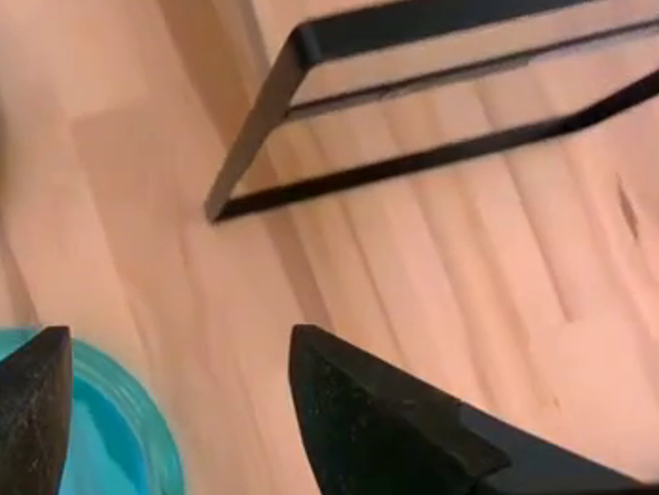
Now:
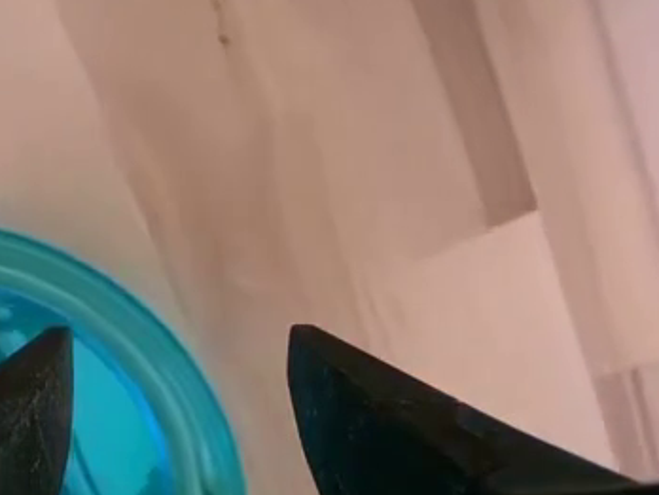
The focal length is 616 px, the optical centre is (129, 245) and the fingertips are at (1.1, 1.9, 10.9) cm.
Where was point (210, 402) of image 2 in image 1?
[169, 439]
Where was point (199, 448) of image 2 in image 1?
[161, 467]
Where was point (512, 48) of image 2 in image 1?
[323, 269]
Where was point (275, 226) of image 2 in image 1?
[207, 351]
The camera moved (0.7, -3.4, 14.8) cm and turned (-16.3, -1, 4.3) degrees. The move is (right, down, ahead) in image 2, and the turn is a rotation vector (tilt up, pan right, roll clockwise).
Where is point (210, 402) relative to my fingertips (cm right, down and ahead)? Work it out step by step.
Match in image 1: (169, 439)
Lens distortion: small
With the camera's turn undone = (169, 439) rotated by (16.3, 1, -4.3) degrees = (185, 254)
Shift in y = 254 - 402 = -148 px
Pixels from centre = 254 - 245 = 9 px
Depth = (focal length * move down - pixels from centre * move ahead) / shift = (616 * (-3.4) - 9 * 14.8) / (-148) = (-2094.4 - 133.2) / (-148) = -2227.6 / (-148) = 15.1 cm
Right of the camera = (x - centre x) * depth / focal length = (210 - 129) * 15.1 / 616 = 2.0 cm
Down from the camera = (y - centre y) * depth / focal length = (402 - 245) * 15.1 / 616 = 3.8 cm
From the fingertips = (right, down, depth) - fingertips = (2.0, 3.8, 15.1) - (1.1, 1.9, 10.9) = (0.9, 1.9, 4.2) cm
Is that point where the fingertips would close? no
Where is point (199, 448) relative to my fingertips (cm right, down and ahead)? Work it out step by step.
Match in image 1: (161, 467)
Lens distortion: small
With the camera's turn undone = (161, 467) rotated by (16.3, 1, -4.3) degrees = (179, 280)
Shift in y = 280 - 448 = -168 px
Pixels from centre = 280 - 245 = 35 px
Depth = (focal length * move down - pixels from centre * move ahead) / shift = (616 * (-3.4) - 35 * 14.8) / (-168) = (-2094.4 - 518) / (-168) = -2612.4 / (-168) = 15.6 cm
Right of the camera = (x - centre x) * depth / focal length = (199 - 129) * 15.6 / 616 = 1.8 cm
Down from the camera = (y - centre y) * depth / focal length = (448 - 245) * 15.6 / 616 = 5.1 cm
From the fingertips = (right, down, depth) - fingertips = (1.8, 5.1, 15.6) - (1.1, 1.9, 10.9) = (0.7, 3.2, 4.7) cm
Is that point where the fingertips would close? no
